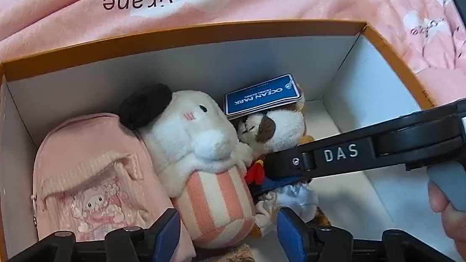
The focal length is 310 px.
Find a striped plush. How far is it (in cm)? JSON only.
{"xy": [215, 205], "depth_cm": 17.8}
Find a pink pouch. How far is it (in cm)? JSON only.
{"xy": [96, 183], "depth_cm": 16.2}
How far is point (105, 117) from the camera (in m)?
0.19
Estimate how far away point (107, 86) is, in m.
0.18
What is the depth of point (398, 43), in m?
0.42
